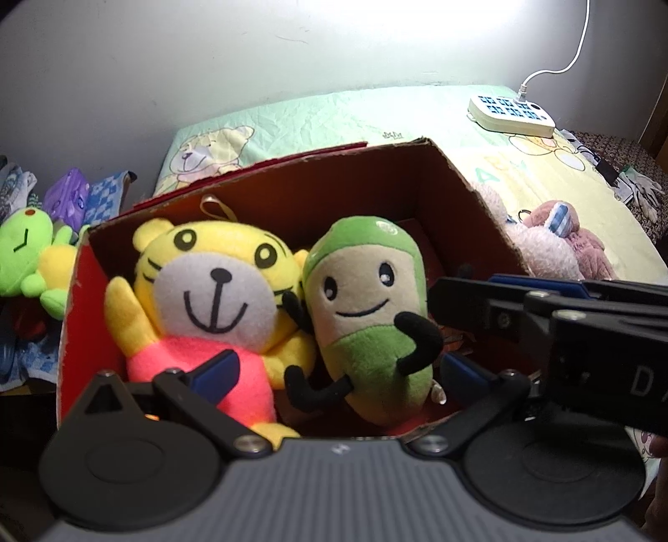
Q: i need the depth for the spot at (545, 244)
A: 20.9 cm.
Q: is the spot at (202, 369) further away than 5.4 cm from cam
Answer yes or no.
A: Yes.
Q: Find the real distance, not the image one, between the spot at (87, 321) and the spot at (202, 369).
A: 14.3 cm.
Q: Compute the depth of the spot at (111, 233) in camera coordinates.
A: 18.9 cm.
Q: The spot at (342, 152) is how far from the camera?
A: 21.2 cm.
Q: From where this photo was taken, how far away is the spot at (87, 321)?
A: 16.3 cm.
